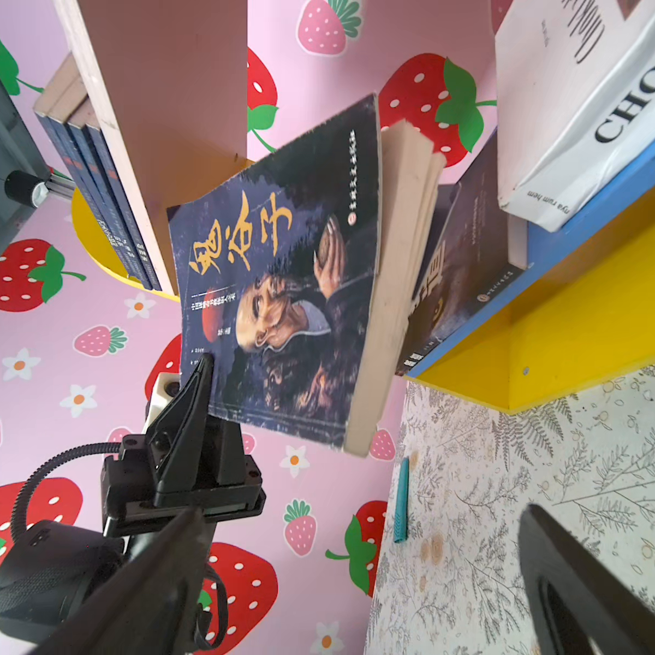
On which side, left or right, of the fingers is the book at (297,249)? Should be left.
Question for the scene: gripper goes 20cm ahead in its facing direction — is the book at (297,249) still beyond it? No
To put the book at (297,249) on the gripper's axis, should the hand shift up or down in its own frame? Shift up.
